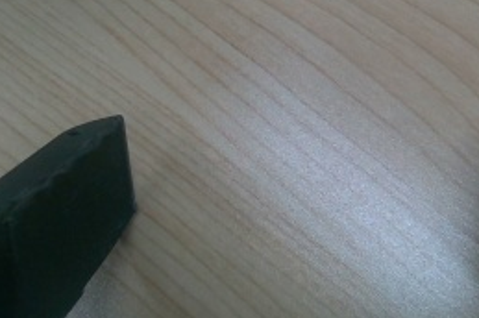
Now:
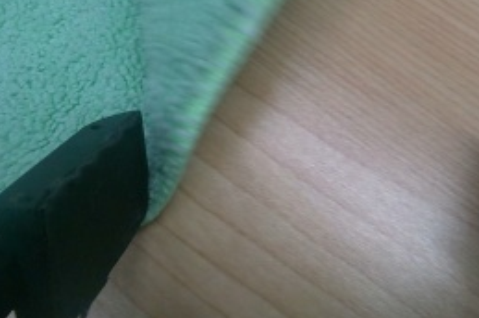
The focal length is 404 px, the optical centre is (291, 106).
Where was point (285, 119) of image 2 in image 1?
out of view
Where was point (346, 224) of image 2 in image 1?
out of view
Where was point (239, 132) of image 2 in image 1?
out of view
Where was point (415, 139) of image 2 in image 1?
out of view
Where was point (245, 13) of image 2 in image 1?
out of view
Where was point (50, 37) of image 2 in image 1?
out of view
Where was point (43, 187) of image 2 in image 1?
on the gripper
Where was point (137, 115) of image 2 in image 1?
on the gripper
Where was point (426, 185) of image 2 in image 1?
out of view
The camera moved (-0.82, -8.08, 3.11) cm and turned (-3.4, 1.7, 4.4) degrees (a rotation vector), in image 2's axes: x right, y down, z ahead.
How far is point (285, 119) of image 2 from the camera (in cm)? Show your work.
Match in image 1: out of view, so can't triangulate
Depth: about 10.6 cm
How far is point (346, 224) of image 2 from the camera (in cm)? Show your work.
Match in image 1: out of view, so can't triangulate
Depth: about 9.6 cm
